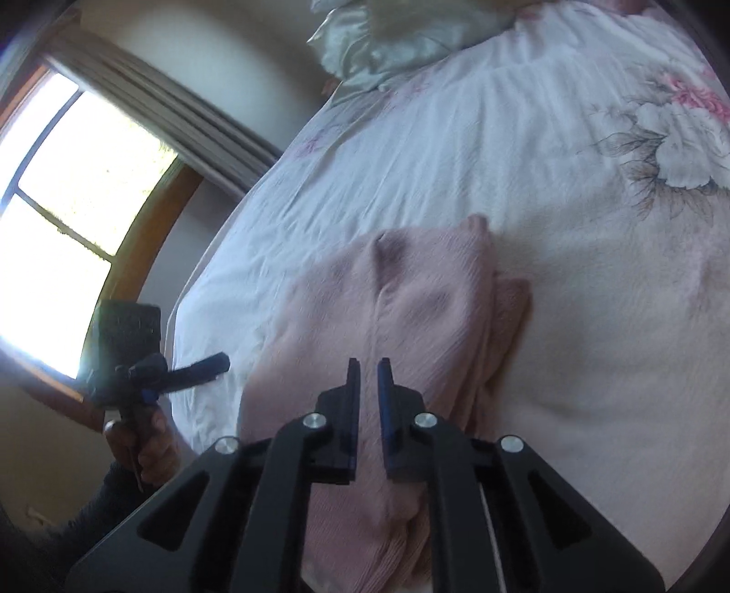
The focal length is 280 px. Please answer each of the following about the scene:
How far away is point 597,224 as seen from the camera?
141 mm

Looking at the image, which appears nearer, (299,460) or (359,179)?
(299,460)

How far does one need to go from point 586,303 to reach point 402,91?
575 millimetres

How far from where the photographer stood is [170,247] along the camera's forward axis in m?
1.117

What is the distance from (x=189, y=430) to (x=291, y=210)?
494mm

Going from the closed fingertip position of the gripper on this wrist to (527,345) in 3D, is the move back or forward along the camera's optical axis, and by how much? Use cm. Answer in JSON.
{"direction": "forward", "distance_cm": 2.5}

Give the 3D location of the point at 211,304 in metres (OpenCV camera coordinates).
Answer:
(-0.328, 0.013, 0.529)

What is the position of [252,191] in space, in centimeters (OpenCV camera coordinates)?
(-35.1, -33.1, 77.0)

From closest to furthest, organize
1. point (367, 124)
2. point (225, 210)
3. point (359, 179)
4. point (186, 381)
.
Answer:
point (186, 381), point (359, 179), point (367, 124), point (225, 210)

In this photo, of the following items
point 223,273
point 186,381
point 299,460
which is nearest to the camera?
point 299,460

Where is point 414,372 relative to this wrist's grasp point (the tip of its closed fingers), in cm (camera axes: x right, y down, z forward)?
(2.4, 0.2, 1.3)

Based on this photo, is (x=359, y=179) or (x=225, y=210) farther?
(x=225, y=210)

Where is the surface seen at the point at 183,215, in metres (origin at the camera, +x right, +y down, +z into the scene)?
(-0.919, -0.417, 1.143)

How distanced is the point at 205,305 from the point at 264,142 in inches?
44.33

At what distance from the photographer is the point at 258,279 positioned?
459 mm

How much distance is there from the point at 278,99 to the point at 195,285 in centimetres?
146.4

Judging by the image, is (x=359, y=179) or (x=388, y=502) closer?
(x=388, y=502)

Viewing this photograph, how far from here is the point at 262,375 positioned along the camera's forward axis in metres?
0.238

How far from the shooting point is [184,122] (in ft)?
3.096

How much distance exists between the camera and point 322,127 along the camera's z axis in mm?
701

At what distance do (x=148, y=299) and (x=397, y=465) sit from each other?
144.3 cm

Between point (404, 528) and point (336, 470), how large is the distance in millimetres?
103

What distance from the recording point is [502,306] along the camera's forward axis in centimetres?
16.2

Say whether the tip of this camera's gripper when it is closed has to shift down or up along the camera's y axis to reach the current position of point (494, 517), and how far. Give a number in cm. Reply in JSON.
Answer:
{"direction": "down", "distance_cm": 2.6}

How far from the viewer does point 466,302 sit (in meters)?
0.138

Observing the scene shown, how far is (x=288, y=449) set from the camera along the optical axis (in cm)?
6.7

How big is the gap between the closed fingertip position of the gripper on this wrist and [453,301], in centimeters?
5.9
